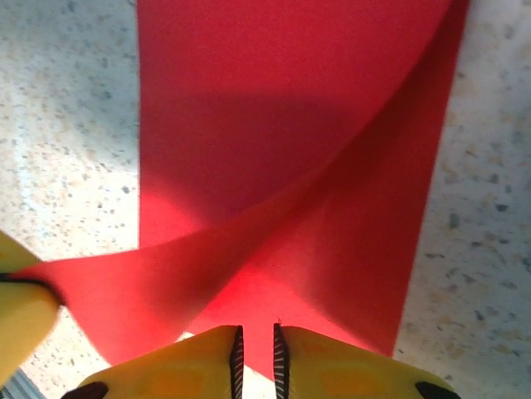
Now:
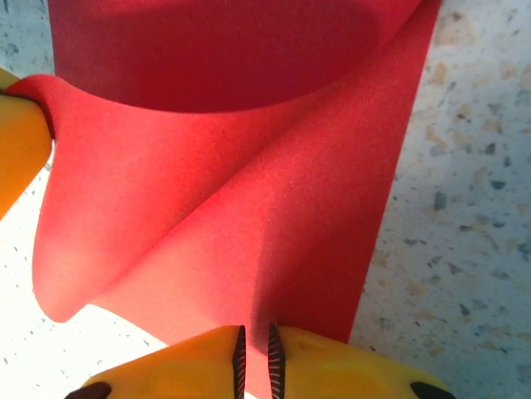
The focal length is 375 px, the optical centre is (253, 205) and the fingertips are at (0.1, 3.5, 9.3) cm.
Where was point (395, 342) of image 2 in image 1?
[420, 345]
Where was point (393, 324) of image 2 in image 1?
[418, 328]
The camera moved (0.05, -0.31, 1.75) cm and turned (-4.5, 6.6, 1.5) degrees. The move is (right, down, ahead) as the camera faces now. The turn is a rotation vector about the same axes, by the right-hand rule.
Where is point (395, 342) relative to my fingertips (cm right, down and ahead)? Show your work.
Match in image 1: (420, 345)
Lens distortion: small
Corrected for the turn = (420, 345) rotated by (4.5, -6.6, -1.5) degrees = (370, 304)
Parallax in y = 304 - 342 = -38 px
Pixels from centre = 304 - 205 = 99 px
Depth = (focal length · move down - pixels from centre · move ahead) / parallax = (375 · (-0.31) - 99 · 1.75) / (-38) = (-116.25 - 173.25) / (-38) = -289.5 / (-38) = 7.6 cm
Right of the camera = (x - centre x) · depth / focal length = (395 - 253) · 7.6 / 375 = 2.9 cm
Down from the camera = (y - centre y) · depth / focal length = (342 - 205) · 7.6 / 375 = 2.8 cm
Offset = (right, down, depth) - fingertips = (2.9, 2.8, 7.6) - (0.1, 3.5, 9.3) = (2.8, -0.7, -1.7) cm
Is that point where the fingertips would close? maybe
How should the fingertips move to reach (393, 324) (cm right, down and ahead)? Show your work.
Match in image 1: (418, 328)
Lens distortion: small
Corrected for the turn = (418, 328) rotated by (4.5, -6.6, -1.5) degrees = (368, 288)
Parallax in y = 288 - 324 = -36 px
Pixels from centre = 288 - 205 = 83 px
Depth = (focal length · move down - pixels from centre · move ahead) / parallax = (375 · (-0.31) - 83 · 1.75) / (-36) = (-116.25 - 145.25) / (-36) = -261.5 / (-36) = 7.3 cm
Right of the camera = (x - centre x) · depth / focal length = (393 - 253) · 7.3 / 375 = 2.7 cm
Down from the camera = (y - centre y) · depth / focal length = (324 - 205) · 7.3 / 375 = 2.3 cm
Offset = (right, down, depth) - fingertips = (2.7, 2.3, 7.3) - (0.1, 3.5, 9.3) = (2.6, -1.2, -2.0) cm
Is that point where the fingertips would close? no
